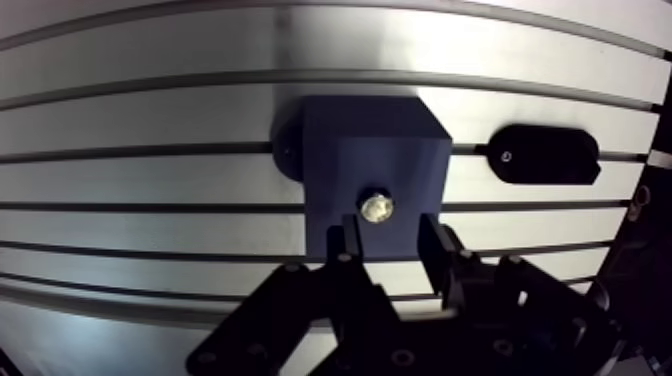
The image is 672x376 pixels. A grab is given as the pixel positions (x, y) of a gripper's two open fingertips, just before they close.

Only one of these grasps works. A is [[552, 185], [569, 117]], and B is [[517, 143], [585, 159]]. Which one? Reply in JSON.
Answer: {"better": "A", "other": "slips"}

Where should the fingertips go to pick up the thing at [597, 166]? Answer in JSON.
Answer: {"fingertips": [[552, 107], [554, 190]]}

